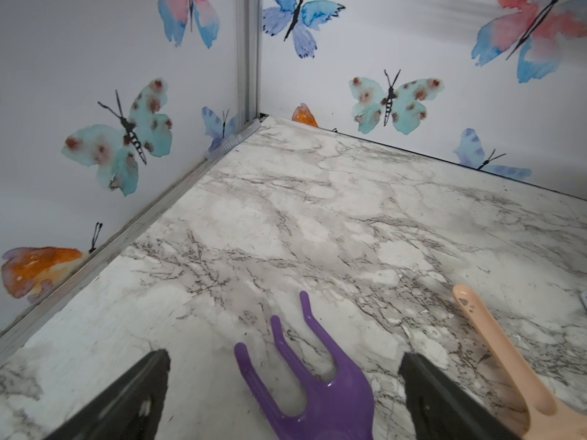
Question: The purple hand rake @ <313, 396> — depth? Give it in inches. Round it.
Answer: Roughly 6 inches

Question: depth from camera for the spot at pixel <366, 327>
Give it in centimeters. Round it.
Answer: Roughly 21 centimeters

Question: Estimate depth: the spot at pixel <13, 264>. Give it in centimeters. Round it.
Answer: Roughly 22 centimeters

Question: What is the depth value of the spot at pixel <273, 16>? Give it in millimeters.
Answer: Roughly 419 millimeters

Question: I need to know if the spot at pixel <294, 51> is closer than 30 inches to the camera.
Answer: Yes

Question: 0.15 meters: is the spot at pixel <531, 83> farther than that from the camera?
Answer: Yes

